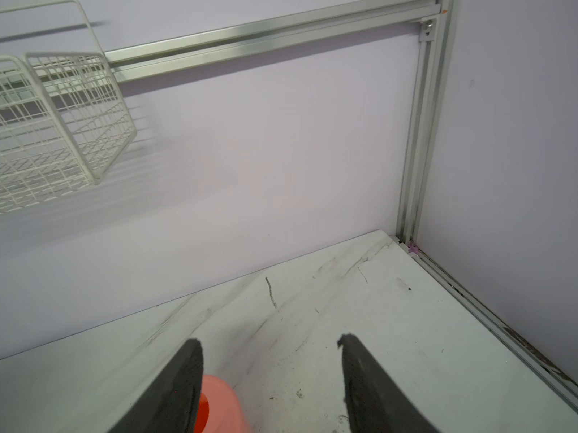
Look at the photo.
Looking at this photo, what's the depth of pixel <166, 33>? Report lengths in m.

About 0.266 meters from the camera.

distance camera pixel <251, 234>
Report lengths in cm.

It's about 45.3 centimeters away.

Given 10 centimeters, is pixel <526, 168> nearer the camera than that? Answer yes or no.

no

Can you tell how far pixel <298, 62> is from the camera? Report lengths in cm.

Pixel <298, 62> sits about 33.8 centimeters away.

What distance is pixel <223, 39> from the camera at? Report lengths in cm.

Estimated at 27.8 centimeters.

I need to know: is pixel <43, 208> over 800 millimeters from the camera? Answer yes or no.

no

